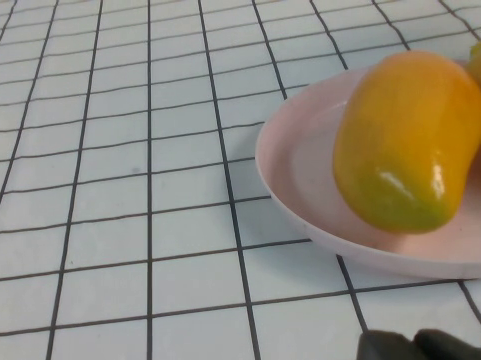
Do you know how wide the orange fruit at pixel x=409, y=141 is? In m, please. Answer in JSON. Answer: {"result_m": 0.061}
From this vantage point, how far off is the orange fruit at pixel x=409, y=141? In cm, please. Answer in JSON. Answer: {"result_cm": 26.2}
